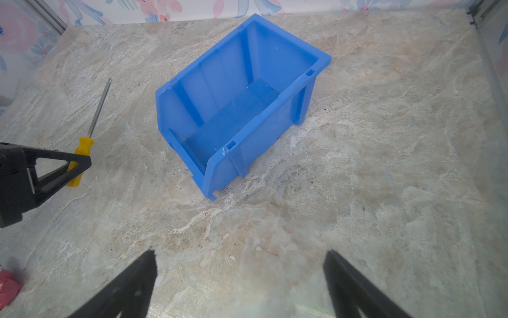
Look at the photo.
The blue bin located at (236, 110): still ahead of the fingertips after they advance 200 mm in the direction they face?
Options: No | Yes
Yes
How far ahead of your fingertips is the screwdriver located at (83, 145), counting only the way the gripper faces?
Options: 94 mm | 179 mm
179 mm
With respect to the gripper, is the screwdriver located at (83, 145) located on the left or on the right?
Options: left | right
left
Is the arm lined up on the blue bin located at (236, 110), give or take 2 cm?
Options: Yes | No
Yes
